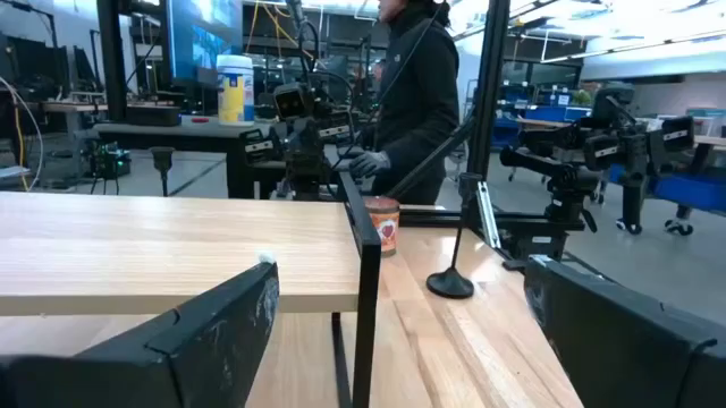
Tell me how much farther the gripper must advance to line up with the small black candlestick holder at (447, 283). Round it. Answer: 36 centimetres
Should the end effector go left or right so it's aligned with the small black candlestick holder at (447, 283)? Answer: Right
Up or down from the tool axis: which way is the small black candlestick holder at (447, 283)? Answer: Down
